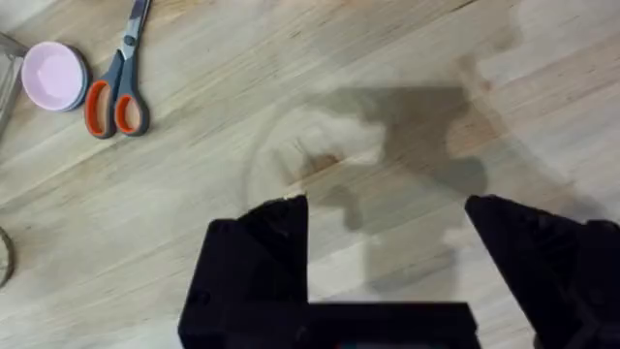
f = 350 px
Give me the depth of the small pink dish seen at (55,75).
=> In this image, the depth of the small pink dish seen at (55,75) is roughly 16.6 in.
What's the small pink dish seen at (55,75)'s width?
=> The small pink dish seen at (55,75) is roughly 3.4 in across.
